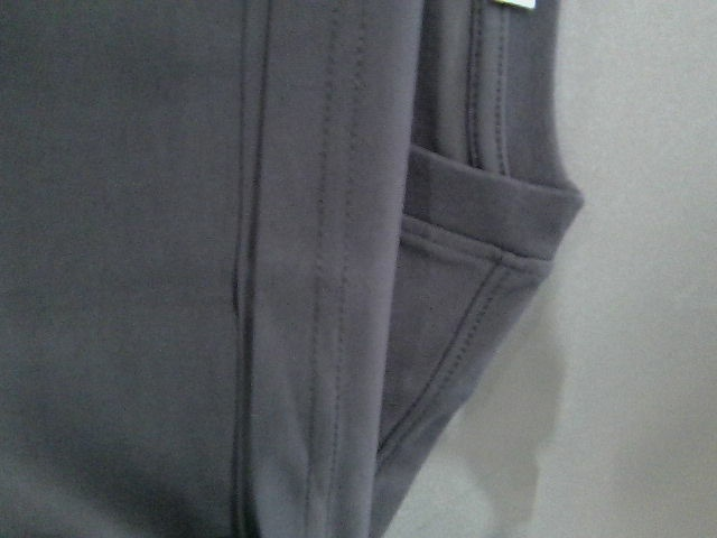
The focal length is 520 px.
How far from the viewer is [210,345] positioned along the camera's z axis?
0.423 ft

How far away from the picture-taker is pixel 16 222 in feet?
0.386

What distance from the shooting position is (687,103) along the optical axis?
0.457 feet

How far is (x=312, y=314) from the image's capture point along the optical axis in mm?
128

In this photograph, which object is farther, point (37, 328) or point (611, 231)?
point (611, 231)

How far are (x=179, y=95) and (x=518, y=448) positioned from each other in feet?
0.430

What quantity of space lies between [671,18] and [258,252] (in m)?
0.123

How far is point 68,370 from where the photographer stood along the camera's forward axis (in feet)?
0.407

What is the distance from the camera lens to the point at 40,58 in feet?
0.369

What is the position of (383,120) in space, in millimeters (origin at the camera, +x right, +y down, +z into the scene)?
(6, -35, 123)

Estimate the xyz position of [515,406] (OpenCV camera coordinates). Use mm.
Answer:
(45, 40, 148)

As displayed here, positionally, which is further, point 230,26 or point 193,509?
point 193,509

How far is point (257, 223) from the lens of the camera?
124 mm

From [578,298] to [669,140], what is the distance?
4.9cm

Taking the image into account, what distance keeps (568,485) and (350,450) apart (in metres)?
0.071

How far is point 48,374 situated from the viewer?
0.123 meters

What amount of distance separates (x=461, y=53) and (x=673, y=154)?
0.067 meters

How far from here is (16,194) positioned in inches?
4.60

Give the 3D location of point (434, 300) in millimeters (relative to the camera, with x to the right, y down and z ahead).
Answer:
(20, 9, 137)

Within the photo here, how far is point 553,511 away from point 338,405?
0.259 feet
